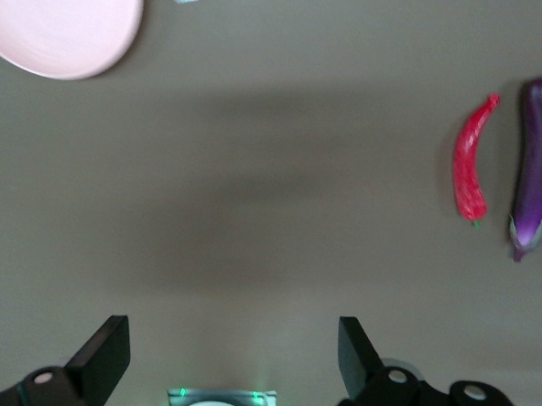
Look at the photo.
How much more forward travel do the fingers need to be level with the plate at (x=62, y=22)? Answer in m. 0.247 metres
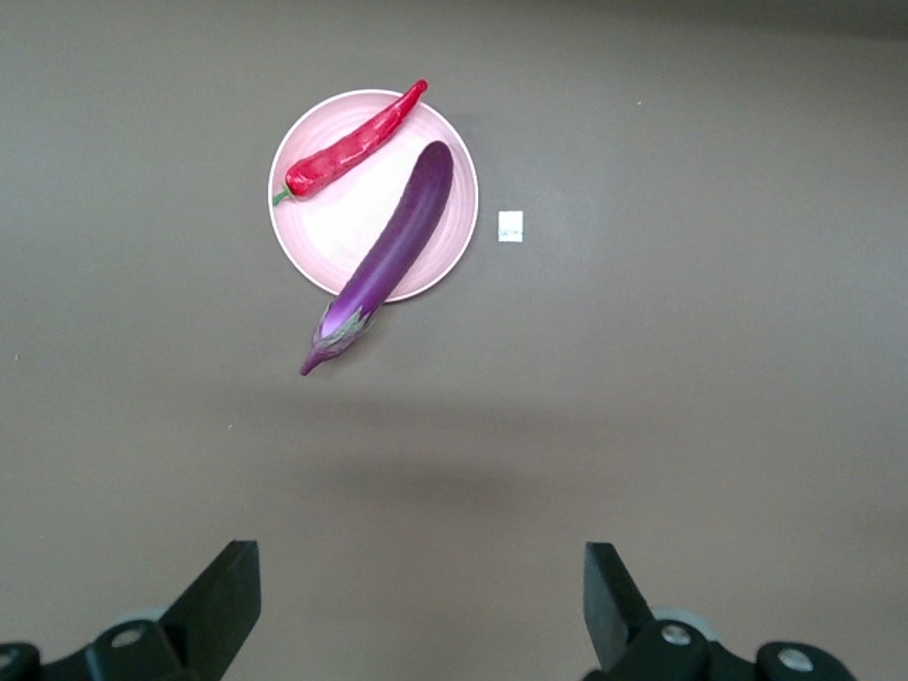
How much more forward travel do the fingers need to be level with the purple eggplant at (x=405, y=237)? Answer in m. 0.345 metres
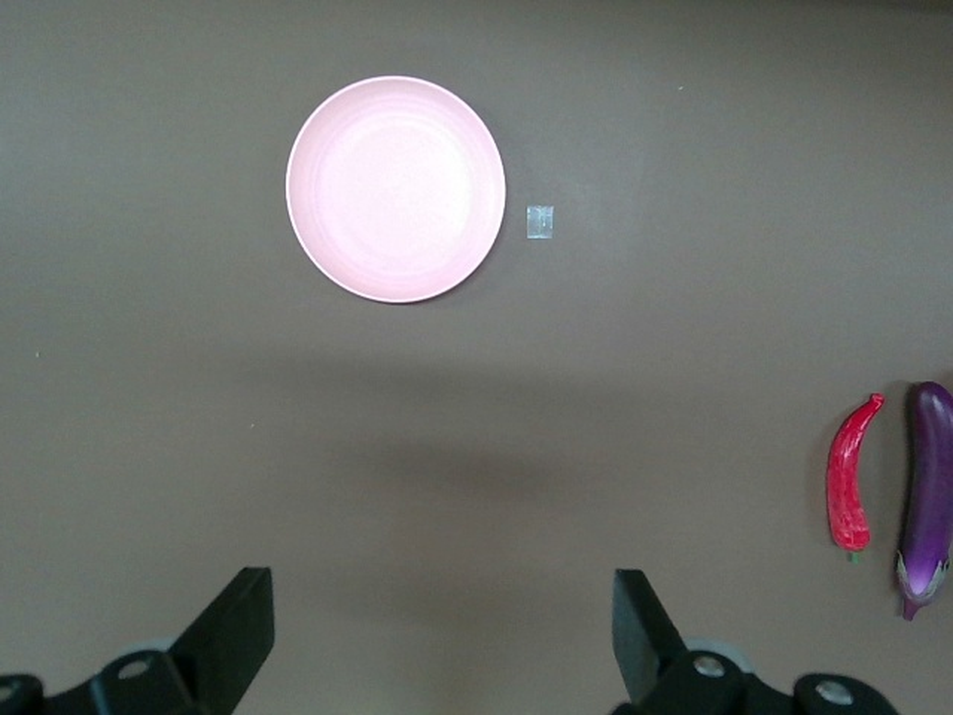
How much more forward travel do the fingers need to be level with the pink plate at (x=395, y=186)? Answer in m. 0.392 metres
